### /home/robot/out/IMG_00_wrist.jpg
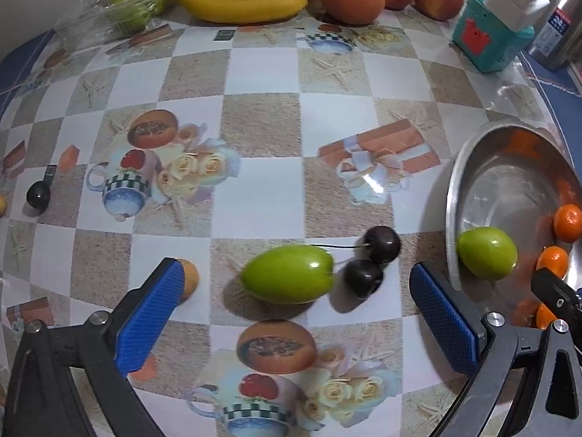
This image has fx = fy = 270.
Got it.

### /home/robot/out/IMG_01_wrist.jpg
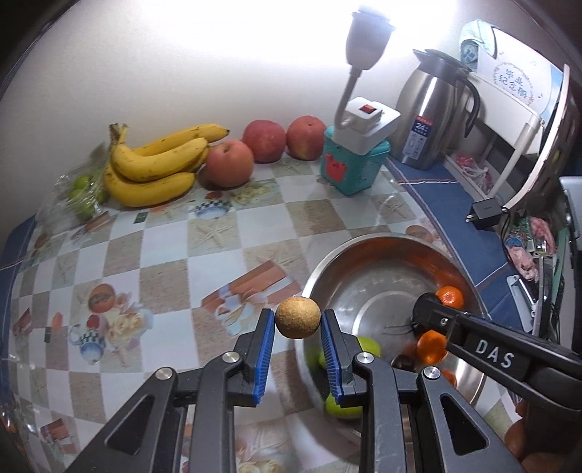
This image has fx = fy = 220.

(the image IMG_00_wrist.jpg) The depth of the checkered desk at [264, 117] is 8.6 inches.
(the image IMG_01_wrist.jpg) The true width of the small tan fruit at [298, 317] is 1.0 inches.
